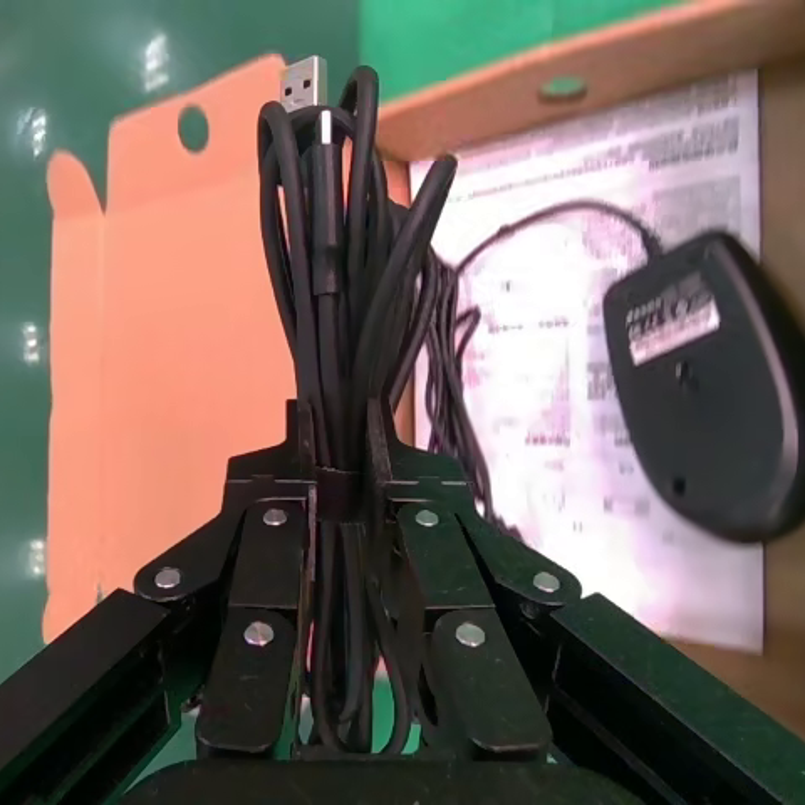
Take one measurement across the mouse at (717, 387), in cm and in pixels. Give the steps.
Real size ≈ 10.5 cm
Opposite edges: (655, 253), (785, 533)
Size in the image = √((785 - 655)² + (533 - 253)²) = 309 px
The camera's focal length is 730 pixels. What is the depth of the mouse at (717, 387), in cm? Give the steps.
Depth = focal length × real size / size in the image = 730 × 10.5 / 309 = 24.8 cm
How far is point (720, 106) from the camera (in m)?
0.256
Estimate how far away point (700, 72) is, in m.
0.257
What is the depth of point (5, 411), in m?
0.628
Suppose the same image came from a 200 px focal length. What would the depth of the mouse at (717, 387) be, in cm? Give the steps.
Depth = focal length × real size / size in the image = 200 × 10.5 / 309 = 6.8 cm
